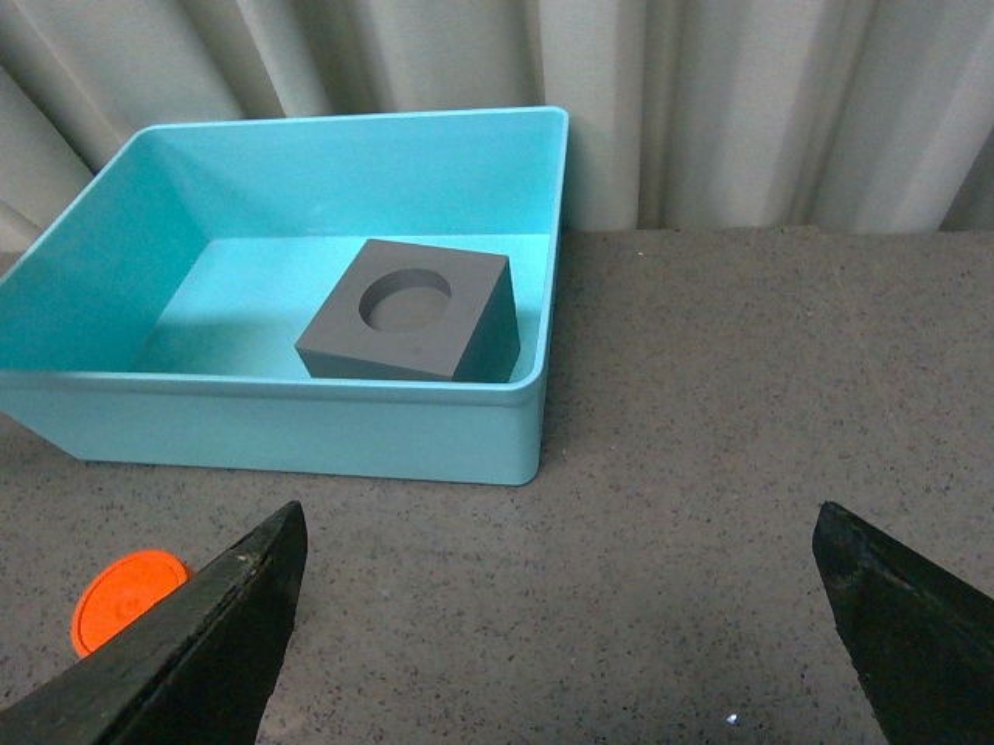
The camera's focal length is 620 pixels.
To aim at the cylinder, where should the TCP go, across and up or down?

Pointing the fingers straight at the cylinder calls for a shift of 15.5 cm left and 12.6 cm down.

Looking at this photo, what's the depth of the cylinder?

The estimated depth of the cylinder from the camera is 24.1 cm.

